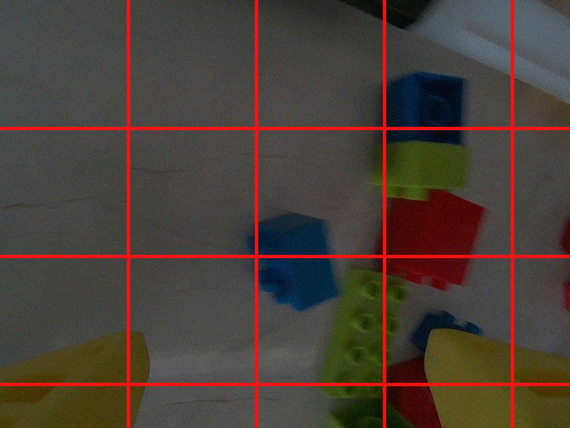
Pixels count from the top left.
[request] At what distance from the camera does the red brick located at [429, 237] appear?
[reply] about 15.7 centimeters
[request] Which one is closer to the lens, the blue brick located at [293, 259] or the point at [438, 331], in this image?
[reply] the point at [438, 331]
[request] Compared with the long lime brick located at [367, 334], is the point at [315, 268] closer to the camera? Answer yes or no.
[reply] yes
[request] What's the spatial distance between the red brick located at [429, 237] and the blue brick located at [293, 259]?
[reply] about 6.5 centimeters
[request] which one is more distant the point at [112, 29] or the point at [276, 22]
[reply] the point at [276, 22]
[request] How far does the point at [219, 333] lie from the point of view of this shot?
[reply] about 15.7 centimeters
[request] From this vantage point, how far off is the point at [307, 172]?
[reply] about 16.6 centimeters
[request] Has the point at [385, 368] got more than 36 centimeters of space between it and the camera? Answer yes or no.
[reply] no
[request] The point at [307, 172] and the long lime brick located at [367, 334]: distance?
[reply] about 8.3 centimeters
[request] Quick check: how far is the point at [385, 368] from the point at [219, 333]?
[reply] about 8.7 centimeters
